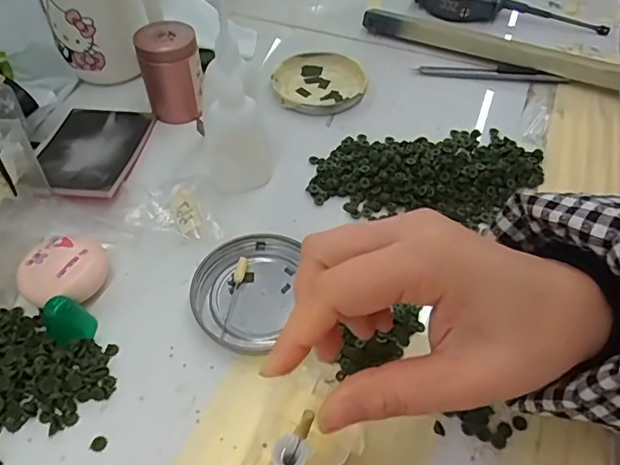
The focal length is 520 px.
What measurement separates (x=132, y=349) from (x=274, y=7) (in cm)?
42.8

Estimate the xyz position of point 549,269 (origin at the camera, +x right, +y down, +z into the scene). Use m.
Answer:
(0.096, 0.015, 0.208)

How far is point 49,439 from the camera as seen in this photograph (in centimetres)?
25.5

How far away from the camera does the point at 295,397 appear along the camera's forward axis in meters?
0.24

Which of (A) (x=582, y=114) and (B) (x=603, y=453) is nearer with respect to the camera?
(B) (x=603, y=453)

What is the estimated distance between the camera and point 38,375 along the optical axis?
0.26 meters

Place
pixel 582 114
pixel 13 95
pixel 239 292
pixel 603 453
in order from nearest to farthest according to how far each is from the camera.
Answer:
pixel 603 453 < pixel 239 292 < pixel 13 95 < pixel 582 114

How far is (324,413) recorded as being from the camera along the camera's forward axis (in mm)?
186

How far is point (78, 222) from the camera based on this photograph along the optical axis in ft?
1.11

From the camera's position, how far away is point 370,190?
14.11 inches

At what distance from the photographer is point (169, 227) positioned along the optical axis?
0.33 metres

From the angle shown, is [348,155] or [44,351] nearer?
[44,351]

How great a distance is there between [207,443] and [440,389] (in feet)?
0.42

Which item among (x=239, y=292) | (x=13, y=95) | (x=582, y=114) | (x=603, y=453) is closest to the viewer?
(x=603, y=453)

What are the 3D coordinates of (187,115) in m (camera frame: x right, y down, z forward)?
(-0.098, -0.094, 0.418)

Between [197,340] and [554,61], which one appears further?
[554,61]

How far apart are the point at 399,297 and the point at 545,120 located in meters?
0.30

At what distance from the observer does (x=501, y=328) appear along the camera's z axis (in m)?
0.19

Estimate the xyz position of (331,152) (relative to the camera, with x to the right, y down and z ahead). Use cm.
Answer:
(1.6, -6.1, 39.3)

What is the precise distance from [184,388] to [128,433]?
33mm

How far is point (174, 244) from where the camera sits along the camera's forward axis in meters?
0.33

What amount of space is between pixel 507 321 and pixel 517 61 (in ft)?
1.12

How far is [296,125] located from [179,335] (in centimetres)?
19.9
